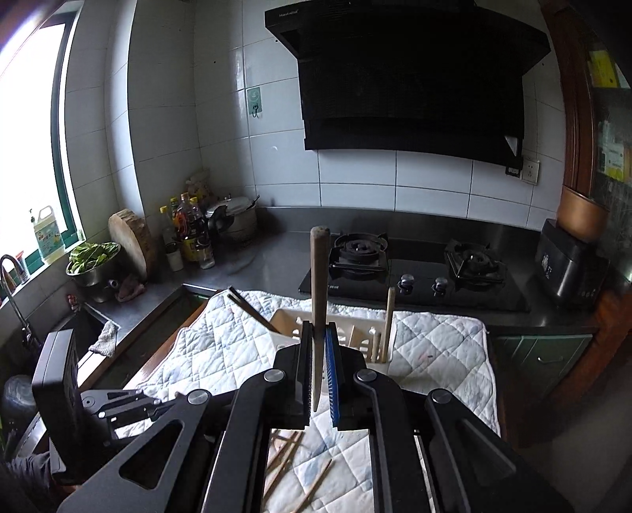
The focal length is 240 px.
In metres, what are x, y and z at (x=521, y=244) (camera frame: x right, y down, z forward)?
(0.954, -0.113, 0.815)

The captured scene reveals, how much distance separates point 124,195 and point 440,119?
1378 mm

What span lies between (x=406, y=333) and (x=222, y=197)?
1.133 meters

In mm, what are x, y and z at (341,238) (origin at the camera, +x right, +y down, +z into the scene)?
(102, -117, 918)

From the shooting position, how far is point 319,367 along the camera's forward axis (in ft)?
0.432

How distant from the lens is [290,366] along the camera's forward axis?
0.088m

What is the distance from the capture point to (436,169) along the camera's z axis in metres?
0.848

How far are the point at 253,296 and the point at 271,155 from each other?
2.290 feet

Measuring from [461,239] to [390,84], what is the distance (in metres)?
0.703

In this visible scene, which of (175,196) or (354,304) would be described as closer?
(354,304)

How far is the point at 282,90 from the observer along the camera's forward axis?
33.54 inches

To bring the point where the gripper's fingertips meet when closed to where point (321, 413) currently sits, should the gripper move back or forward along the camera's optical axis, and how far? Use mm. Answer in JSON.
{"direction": "forward", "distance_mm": 230}

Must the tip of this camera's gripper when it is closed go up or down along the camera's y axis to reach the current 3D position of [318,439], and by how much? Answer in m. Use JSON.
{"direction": "down", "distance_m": 0.241}

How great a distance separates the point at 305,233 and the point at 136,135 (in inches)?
36.35

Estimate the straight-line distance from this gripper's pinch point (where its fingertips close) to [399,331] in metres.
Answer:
0.449

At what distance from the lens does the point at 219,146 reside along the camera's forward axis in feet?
3.513

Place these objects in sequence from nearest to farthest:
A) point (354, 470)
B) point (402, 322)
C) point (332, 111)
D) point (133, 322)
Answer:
point (354, 470), point (402, 322), point (133, 322), point (332, 111)

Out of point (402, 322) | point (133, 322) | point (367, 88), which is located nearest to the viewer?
point (402, 322)

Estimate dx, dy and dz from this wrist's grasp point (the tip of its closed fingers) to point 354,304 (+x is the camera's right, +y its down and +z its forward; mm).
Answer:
(109, 62, 532)

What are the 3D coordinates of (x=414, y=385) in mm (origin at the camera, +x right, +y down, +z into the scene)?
(188, 221, 396)

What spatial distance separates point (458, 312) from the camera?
58.7 centimetres

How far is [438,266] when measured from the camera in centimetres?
80.0

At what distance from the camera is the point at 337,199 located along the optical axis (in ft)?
3.453

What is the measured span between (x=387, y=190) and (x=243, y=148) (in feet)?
2.317

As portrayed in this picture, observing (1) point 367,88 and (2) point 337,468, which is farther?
(1) point 367,88

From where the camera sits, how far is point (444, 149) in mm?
735

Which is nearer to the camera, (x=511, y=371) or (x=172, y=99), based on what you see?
(x=511, y=371)
